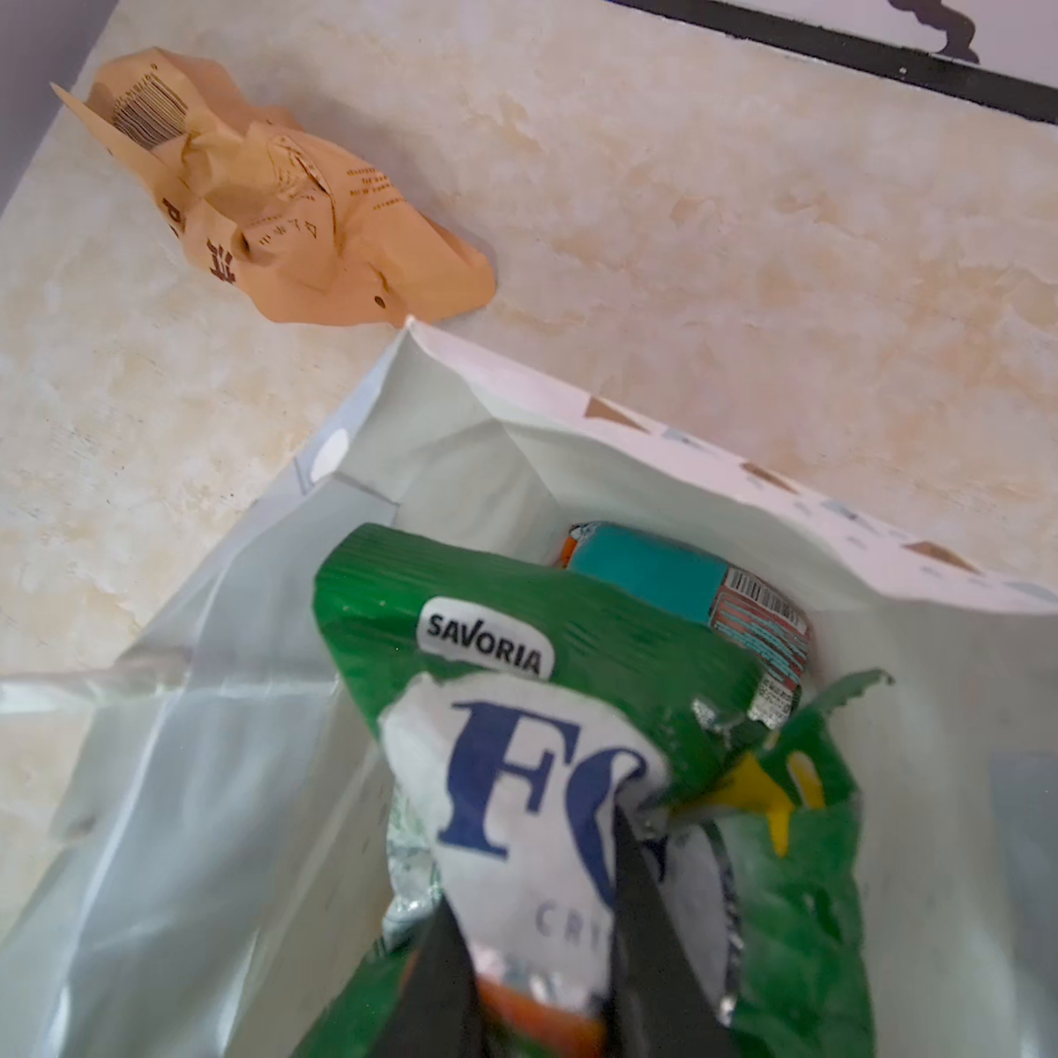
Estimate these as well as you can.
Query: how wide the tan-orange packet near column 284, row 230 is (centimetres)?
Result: ~9.0 centimetres
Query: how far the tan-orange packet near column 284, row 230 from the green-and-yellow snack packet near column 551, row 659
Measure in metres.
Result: ~0.277 metres
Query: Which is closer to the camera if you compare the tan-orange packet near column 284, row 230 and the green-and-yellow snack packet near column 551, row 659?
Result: the green-and-yellow snack packet
